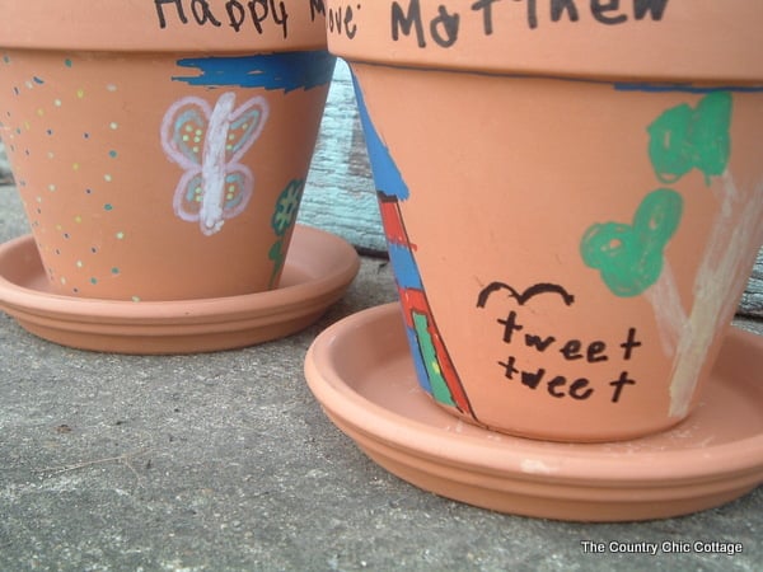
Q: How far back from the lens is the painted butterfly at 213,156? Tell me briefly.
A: 552mm from the camera.
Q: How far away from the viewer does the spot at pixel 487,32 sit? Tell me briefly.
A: 414mm or so.
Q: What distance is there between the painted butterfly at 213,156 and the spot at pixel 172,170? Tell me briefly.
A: It's about 17mm.
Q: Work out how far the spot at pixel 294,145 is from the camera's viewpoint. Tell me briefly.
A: 576mm or so.
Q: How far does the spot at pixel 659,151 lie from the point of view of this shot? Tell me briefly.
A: I'd estimate 422mm.
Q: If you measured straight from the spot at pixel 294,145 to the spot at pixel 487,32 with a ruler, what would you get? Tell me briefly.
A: 176mm
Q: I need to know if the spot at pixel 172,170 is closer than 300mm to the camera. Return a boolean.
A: false
